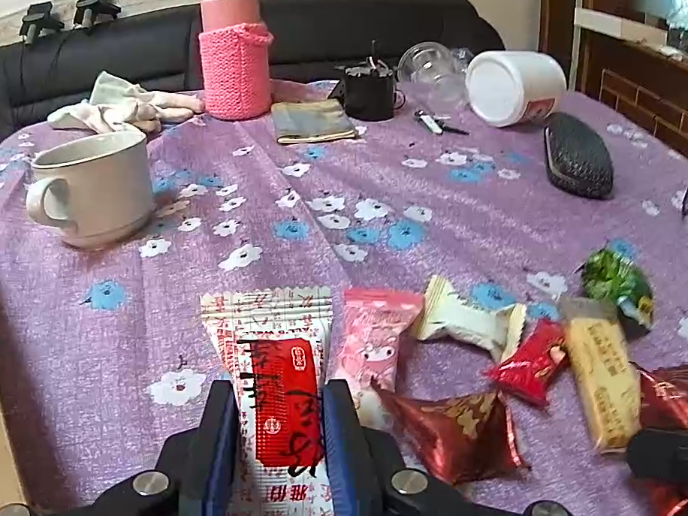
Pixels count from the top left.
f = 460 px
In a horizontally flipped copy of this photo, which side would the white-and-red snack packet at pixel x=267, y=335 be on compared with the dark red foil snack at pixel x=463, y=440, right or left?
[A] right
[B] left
A
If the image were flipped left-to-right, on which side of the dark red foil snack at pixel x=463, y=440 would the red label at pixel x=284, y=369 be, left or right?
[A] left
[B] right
B
